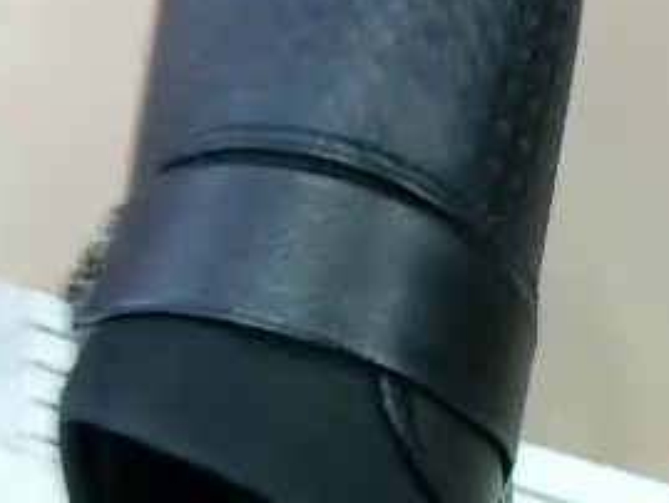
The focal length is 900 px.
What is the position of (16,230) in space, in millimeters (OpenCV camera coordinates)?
(-176, -14, 478)

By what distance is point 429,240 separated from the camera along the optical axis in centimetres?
11.4

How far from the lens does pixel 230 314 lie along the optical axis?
110 mm

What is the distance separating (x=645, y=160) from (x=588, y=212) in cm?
3.0

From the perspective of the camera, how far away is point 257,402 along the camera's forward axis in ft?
0.351

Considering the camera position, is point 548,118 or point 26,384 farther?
point 26,384

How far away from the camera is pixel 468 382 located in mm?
114

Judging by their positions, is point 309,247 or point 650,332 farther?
point 650,332

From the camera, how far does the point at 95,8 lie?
1.435 ft

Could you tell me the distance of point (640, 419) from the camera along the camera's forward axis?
0.329 meters

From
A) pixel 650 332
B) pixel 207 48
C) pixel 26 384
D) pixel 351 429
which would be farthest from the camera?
pixel 26 384

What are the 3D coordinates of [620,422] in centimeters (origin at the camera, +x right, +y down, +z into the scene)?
(11.0, 6.6, 33.3)

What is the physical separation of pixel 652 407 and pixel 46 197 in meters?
0.320

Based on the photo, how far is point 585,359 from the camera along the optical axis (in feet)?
1.107

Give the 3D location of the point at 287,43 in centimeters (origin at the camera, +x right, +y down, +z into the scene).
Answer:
(-0.7, -2.8, 12.1)

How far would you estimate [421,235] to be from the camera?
11.4cm

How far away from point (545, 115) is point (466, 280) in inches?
1.25

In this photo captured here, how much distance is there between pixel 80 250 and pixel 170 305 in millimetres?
359

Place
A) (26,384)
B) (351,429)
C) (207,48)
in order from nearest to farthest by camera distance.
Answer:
1. (351,429)
2. (207,48)
3. (26,384)

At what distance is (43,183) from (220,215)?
377mm

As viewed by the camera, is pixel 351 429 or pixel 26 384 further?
pixel 26 384

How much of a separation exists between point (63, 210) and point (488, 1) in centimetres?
37.3

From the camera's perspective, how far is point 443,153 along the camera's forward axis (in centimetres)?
11.8
